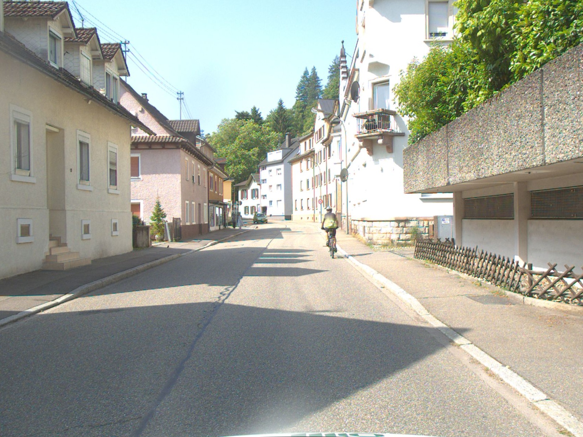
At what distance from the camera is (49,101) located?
1696 cm

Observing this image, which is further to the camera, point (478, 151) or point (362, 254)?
point (362, 254)

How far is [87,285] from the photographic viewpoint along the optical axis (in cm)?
1404

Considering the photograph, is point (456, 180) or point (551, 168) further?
point (456, 180)

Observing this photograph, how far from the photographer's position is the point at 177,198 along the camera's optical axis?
35.7m

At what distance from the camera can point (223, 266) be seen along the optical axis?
18444mm

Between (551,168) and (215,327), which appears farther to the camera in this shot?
(551,168)

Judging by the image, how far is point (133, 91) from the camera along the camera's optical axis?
4026 cm

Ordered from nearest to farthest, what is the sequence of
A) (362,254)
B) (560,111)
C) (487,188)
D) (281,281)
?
1. (560,111)
2. (281,281)
3. (487,188)
4. (362,254)

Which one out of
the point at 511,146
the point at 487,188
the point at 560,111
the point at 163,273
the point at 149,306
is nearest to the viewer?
the point at 560,111

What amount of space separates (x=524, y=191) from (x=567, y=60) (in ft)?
19.8

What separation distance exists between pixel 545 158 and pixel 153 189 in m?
29.9

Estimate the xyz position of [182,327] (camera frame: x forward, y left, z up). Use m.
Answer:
(8.18, 1.51, -1.44)

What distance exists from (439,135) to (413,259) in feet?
16.4

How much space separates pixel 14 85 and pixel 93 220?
244 inches

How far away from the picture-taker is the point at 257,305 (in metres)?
9.97

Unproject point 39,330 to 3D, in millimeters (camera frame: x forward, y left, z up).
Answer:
(8955, 3784, -1611)

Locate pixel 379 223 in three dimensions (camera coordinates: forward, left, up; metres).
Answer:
(26.54, -3.99, -0.21)

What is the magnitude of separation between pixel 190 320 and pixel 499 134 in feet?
19.5

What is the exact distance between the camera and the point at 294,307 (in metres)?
9.74

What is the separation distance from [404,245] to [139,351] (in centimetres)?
2011

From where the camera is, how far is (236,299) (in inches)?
424

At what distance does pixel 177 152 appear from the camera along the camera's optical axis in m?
35.7
